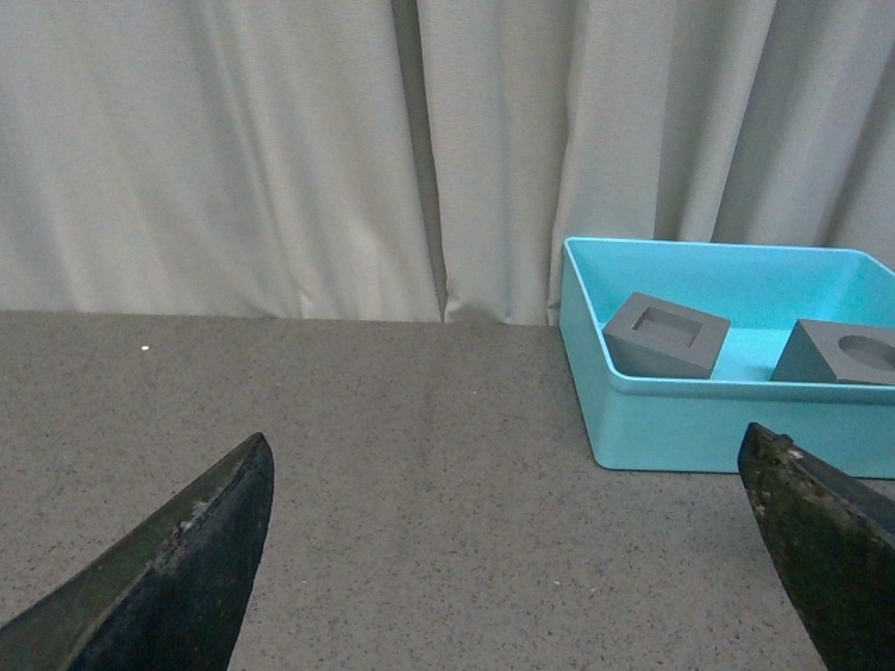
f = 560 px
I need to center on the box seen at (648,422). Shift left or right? To bring the tool in line with the box seen at (648,422), nudge it right.
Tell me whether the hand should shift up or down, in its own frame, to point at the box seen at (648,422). In the end effector's frame, pointing straight at the box seen at (648,422) requires the gripper to move down.
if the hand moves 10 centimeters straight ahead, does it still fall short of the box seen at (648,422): Yep
